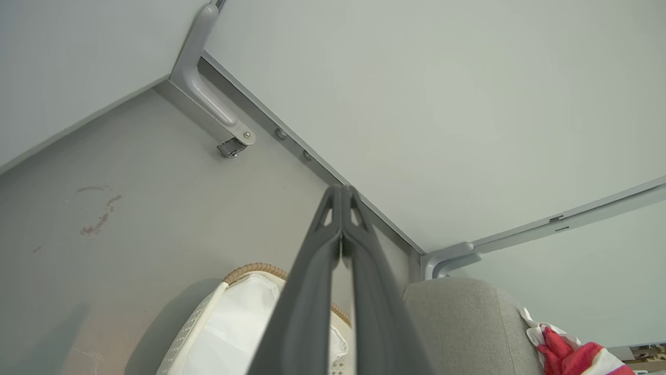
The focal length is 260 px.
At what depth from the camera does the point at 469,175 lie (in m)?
0.658

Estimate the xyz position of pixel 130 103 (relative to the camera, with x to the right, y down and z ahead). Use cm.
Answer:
(-40.6, -14.9, 48.9)

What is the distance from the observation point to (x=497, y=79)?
495 mm

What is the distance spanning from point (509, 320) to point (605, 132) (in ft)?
1.463

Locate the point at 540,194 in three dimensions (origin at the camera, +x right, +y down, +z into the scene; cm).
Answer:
(54.2, 4.3, 65.2)

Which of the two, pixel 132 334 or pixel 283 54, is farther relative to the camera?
pixel 283 54

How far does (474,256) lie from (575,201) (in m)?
0.332

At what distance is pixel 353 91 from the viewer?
1.882 feet

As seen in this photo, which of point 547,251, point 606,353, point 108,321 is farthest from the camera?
point 547,251

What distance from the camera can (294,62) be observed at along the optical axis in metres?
0.557

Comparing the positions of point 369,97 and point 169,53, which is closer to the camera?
point 169,53

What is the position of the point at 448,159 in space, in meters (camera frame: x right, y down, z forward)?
(0.289, -0.048, 0.639)

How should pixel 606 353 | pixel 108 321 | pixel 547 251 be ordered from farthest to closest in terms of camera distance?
pixel 547 251
pixel 606 353
pixel 108 321

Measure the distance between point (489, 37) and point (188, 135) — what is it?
0.630m

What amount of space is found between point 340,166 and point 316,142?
0.330 ft

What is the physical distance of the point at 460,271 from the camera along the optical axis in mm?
929

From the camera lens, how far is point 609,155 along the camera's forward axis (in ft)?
1.783

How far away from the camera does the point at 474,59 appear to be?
48.1 cm

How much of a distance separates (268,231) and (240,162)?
0.593ft

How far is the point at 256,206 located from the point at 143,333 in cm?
30.3

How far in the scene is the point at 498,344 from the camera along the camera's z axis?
45.3cm

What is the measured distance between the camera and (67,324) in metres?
0.305

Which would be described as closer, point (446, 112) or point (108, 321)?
point (108, 321)
